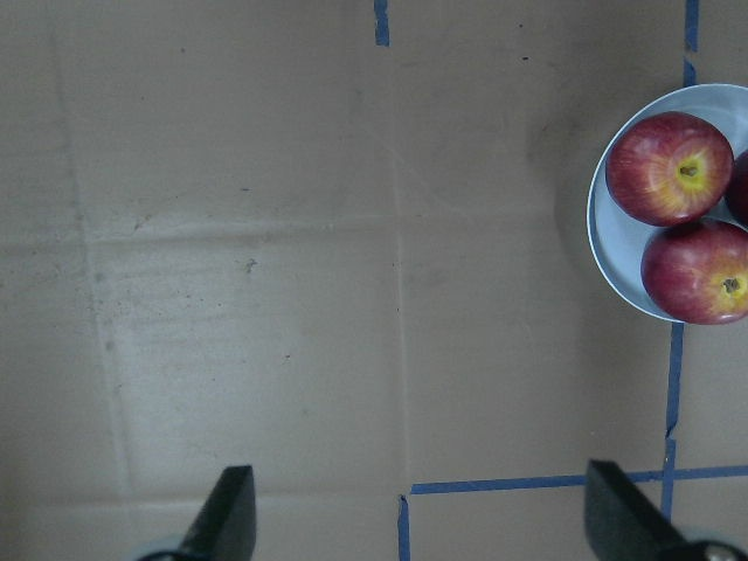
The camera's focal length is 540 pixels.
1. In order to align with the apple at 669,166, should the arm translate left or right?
Should be right.
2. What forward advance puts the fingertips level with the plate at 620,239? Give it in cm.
28.1 centimeters more.
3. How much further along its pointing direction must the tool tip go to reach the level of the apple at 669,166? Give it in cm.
21.4 centimeters.
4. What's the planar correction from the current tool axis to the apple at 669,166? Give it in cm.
It's 18.0 centimeters right and 11.3 centimeters up.
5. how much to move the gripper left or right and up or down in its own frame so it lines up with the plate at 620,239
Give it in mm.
The gripper should go 179 millimeters right and 63 millimeters up.
